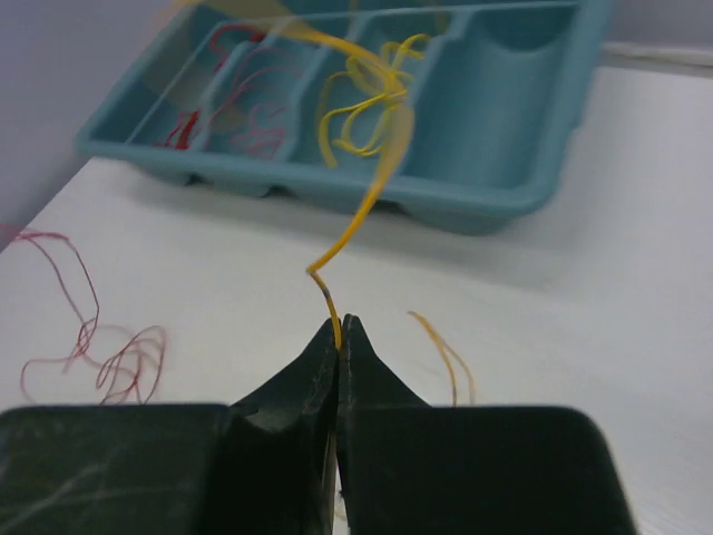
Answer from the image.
whats closer to the camera the surface at 598,145 or the surface at 381,38
surface at 598,145
How far away does the surface at 85,19 sit from the point where this was shot (inches)? Digits only.
23.0
The surface at 450,319 and the surface at 124,37: which is further from the camera?
surface at 124,37
How far away does the surface at 156,188 sit from the point where this was shot (inches)? Digits only.
21.6
How much distance lies between the surface at 381,38 and the surface at 598,145, point to point (inches)? Digits only.
10.6
I want to know how far the surface at 382,183 is from the camera. In inches, please. Digits only.
12.5
What is the direct line distance between the surface at 156,188 and the surface at 450,319 (inches)? Digits only.
16.1
What's the length of the vector from the surface at 85,19 to the surface at 382,183 (inches)? Digits only.
21.3
